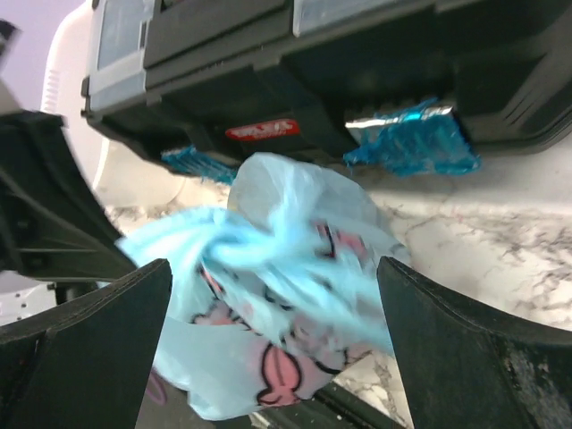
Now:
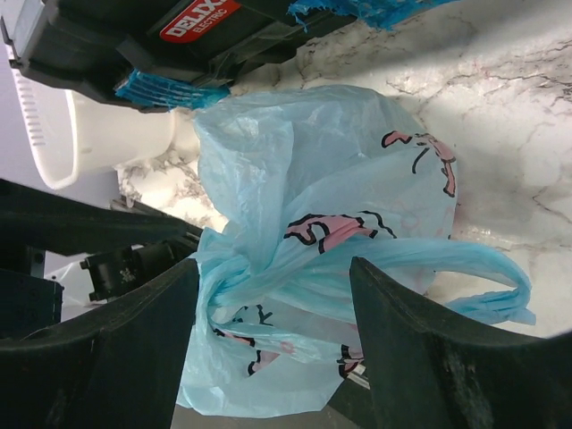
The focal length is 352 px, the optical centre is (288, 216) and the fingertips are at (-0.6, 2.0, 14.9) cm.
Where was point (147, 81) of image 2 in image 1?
[196, 157]
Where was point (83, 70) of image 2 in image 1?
[142, 134]
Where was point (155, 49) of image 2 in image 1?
[216, 139]
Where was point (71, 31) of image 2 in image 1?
[157, 112]
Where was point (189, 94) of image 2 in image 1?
[223, 173]
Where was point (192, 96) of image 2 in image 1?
[224, 175]
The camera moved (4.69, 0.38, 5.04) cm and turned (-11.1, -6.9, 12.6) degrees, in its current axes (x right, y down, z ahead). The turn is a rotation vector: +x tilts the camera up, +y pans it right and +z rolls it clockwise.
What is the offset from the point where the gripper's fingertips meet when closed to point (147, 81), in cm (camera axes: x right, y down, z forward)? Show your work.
Match in image 1: (196, 157)
Lens distortion: small
With the camera's turn undone = (196, 157) rotated by (11.1, 6.9, -12.6) degrees = (218, 105)
Disparity in x = 218 - 147 = 71 px
Pixels from centre = 218 - 288 = -70 px
Depth = (focal length * move right - pixels from centre * move ahead) / disparity = (352 * 4.69 - (-70) * 5.04) / 71 = (1650.88 - (-352.8)) / 71 = 2003.68 / 71 = 28.2 cm
Right of the camera = (x - centre x) * depth / focal length = (147 - 288) * 28.2 / 352 = -11.3 cm
Down from the camera = (y - centre y) * depth / focal length = (81 - 216) * 28.2 / 352 = -10.8 cm
From the fingertips = (right, down, depth) - fingertips = (-11.3, -10.8, 28.2) - (-0.6, 2.0, 14.9) = (-10.7, -12.8, 13.3) cm
Between the fingers? no
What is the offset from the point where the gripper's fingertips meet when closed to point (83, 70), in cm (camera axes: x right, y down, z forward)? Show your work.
Match in image 1: (142, 134)
Lens distortion: small
With the camera's turn undone = (142, 134) rotated by (11.1, 6.9, -12.6) degrees = (161, 95)
Disparity in x = 161 - 83 = 78 px
Pixels from centre = 161 - 288 = -127 px
Depth = (focal length * move right - pixels from centre * move ahead) / disparity = (352 * 4.69 - (-127) * 5.04) / 78 = (1650.88 - (-640.08)) / 78 = 2290.96 / 78 = 29.4 cm
Right of the camera ~ -17.4 cm
Down from the camera ~ -12.4 cm
From the fingertips = (right, down, depth) - fingertips = (-17.4, -12.4, 29.4) - (-0.6, 2.0, 14.9) = (-16.8, -14.4, 14.5) cm
Between the fingers? no
